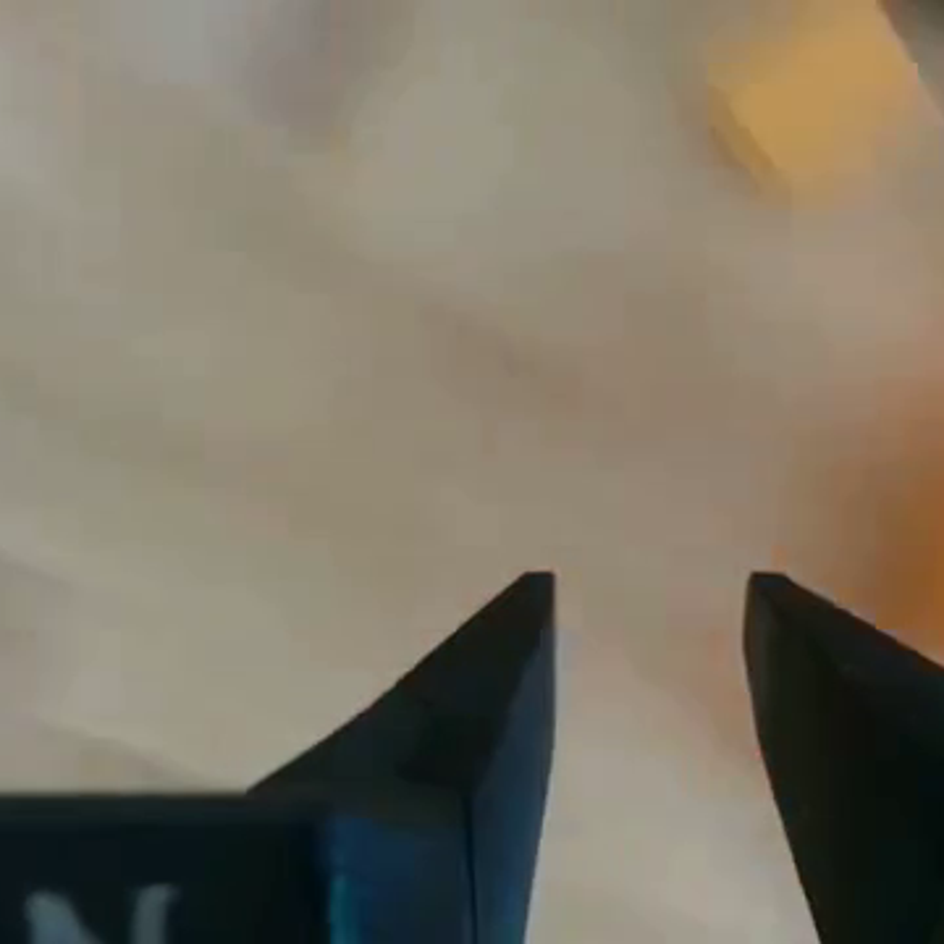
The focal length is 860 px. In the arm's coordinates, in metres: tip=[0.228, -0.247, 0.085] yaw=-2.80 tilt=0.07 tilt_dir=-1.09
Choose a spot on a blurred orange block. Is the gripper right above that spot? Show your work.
Blurred orange block: pixel (819, 106)
Spot straight below the gripper: (633, 435)
Gap right in the image ~ 0.037 m
Gap up in the image ~ 0.071 m
Image right, in the arm's axes = (cos(yaw), sin(yaw)) = (cos(-2.80), sin(-2.80)) = (-0.942, -0.335)
Image up, in the arm's axes = (-sin(yaw), cos(yaw)) = (0.335, -0.942)
Move = gap right * image right + gap up * image up = 0.037 * (-0.942, -0.335) + 0.071 * (0.335, -0.942) = (-0.011, -0.079) m
New position = tip + move = (0.228, -0.247) + (-0.011, -0.079) = (0.217, -0.326) m
Distance to move = sqrt((-0.011)**2 + (-0.079)**2) = 0.080 m
Lined up (within 0.02 m)? 0.080 >= 0.02, so no
